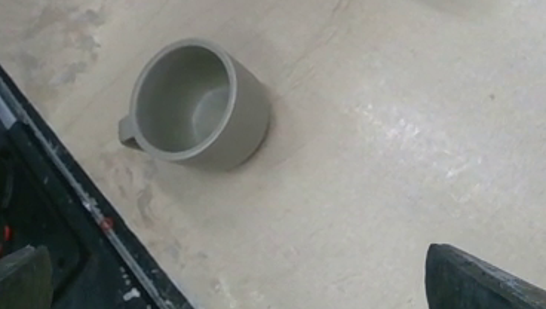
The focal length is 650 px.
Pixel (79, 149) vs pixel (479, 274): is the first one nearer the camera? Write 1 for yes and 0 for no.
0
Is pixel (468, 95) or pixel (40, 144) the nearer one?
pixel (468, 95)
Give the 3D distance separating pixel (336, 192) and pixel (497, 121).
3.4 in
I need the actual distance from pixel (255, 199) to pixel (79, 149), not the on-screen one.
5.6 in
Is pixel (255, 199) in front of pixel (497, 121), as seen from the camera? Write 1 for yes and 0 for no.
0
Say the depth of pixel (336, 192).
13.4 in
